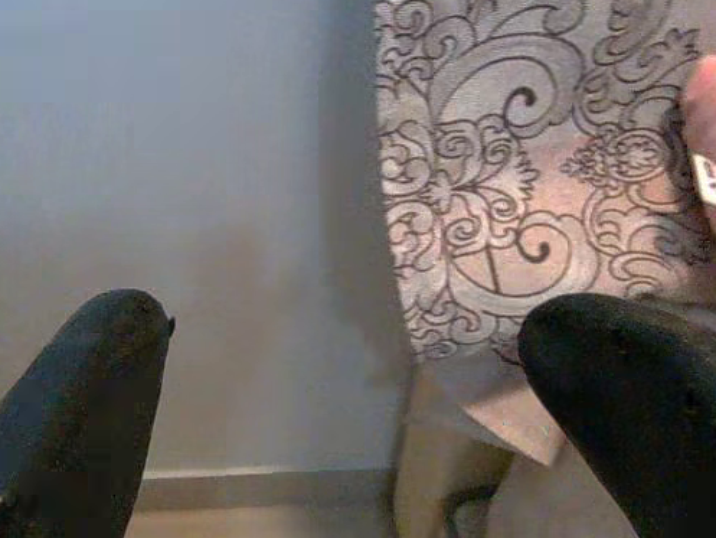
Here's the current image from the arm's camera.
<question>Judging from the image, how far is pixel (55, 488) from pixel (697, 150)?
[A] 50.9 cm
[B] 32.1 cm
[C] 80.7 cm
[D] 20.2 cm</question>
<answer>[B]</answer>
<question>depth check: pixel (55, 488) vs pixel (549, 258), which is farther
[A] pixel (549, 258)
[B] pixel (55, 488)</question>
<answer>[A]</answer>
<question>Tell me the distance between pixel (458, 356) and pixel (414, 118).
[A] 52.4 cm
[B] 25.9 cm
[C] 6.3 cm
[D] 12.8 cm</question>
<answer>[D]</answer>
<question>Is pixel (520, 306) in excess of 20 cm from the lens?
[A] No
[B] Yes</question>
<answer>[B]</answer>
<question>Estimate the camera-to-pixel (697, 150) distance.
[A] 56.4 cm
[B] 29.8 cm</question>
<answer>[B]</answer>
